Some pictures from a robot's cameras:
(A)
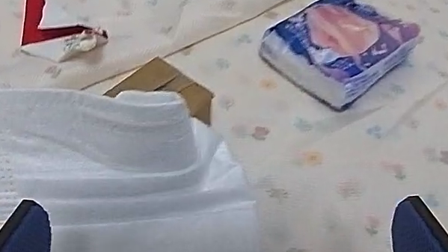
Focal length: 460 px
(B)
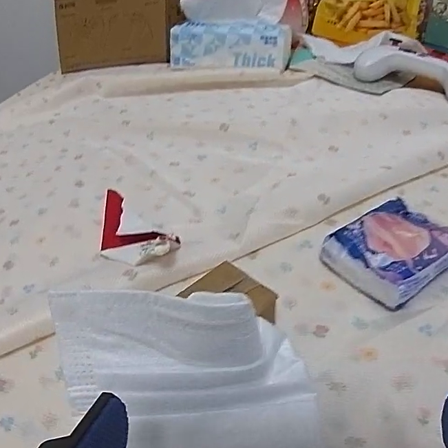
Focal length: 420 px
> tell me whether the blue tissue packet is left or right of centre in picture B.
Right.
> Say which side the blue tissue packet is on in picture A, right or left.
Right.
